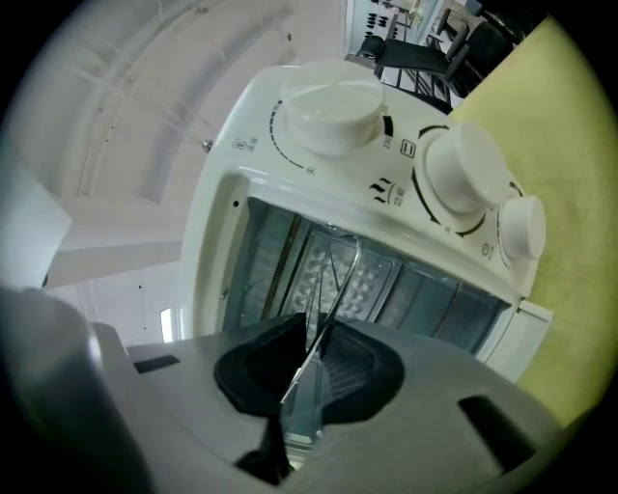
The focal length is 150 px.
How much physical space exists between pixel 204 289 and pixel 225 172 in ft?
0.205

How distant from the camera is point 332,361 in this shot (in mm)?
87

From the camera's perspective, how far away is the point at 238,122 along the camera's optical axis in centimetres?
5.3

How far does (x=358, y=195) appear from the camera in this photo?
5.4cm

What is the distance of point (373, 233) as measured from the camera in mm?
74

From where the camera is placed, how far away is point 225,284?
0.080m

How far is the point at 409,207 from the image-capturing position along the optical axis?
0.053 meters

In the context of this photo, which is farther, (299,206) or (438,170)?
(299,206)

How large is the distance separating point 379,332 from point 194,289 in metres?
0.105

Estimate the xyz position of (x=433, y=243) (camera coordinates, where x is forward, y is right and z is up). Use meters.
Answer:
(0.055, 0.055, 0.000)

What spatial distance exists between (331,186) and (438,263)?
2.65 inches

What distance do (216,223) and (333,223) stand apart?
0.060 m

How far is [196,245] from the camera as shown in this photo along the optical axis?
61mm

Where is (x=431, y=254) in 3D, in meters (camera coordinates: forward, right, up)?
(0.058, 0.057, -0.005)

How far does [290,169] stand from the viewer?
0.055 metres

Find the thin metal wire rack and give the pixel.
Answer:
[355, 250]

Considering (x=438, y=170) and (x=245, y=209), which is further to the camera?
(x=245, y=209)

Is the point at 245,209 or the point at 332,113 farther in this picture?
the point at 245,209
